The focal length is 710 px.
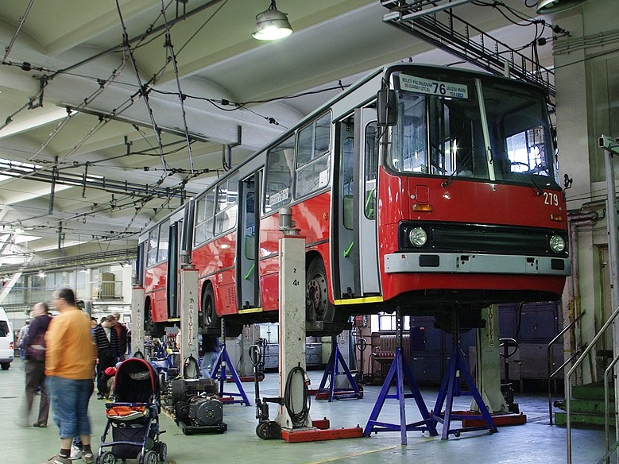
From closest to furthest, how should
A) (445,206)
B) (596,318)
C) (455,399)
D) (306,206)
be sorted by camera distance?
(445,206) → (306,206) → (596,318) → (455,399)

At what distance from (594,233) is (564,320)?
1.63m

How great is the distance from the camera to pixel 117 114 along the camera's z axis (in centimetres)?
1546

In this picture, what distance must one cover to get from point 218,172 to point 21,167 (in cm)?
562

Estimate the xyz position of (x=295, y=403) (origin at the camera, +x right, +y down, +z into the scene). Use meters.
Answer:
(-0.17, 2.13, 8.91)

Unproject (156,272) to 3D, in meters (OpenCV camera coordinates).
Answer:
(-4.05, 1.06, 18.81)

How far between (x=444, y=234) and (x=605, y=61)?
667 cm

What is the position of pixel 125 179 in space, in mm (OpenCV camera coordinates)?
(-5832, -1671, 22508)

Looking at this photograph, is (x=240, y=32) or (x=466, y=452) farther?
(x=240, y=32)

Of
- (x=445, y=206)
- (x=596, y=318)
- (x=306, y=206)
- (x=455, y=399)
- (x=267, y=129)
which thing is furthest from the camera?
(x=267, y=129)

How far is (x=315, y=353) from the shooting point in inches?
995

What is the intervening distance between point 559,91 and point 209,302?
298 inches

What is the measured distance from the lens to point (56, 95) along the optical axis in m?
14.7

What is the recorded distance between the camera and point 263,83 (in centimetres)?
1643

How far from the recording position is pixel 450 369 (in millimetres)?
8981

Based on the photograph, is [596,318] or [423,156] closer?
[423,156]

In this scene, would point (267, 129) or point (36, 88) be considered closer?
point (36, 88)

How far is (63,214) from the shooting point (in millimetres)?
28053

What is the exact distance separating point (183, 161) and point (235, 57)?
359 inches

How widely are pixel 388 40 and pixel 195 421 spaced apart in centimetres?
840

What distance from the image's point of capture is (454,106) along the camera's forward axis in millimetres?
7940

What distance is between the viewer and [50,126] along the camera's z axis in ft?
60.9

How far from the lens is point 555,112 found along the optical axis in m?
12.8
